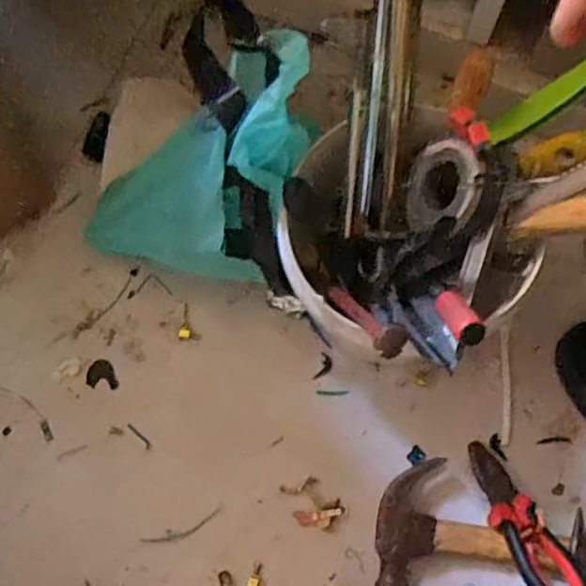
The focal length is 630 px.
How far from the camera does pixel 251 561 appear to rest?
59.8 cm

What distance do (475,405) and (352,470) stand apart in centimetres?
14.2

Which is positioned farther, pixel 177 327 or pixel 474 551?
pixel 177 327

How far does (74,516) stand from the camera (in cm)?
61.4

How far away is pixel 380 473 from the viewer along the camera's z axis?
2.052ft

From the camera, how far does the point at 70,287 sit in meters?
0.687

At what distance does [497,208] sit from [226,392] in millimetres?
322

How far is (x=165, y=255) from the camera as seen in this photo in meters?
0.618

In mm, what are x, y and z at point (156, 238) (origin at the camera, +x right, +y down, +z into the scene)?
(-133, -53, 608)

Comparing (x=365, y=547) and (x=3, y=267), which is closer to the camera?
(x=365, y=547)

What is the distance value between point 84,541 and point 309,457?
23.2cm

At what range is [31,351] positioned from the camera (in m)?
0.668

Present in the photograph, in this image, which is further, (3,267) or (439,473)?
(3,267)

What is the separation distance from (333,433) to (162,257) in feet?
0.815

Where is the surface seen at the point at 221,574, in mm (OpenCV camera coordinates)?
(-68, 267, 593)

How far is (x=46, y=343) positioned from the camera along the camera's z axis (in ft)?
2.205

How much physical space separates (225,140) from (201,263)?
0.410ft

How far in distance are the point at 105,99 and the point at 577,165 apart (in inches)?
20.23

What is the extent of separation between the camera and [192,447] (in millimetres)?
636

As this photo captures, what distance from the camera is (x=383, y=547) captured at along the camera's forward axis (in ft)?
1.906

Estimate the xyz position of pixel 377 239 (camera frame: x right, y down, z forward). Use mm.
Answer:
(75, -48, 557)
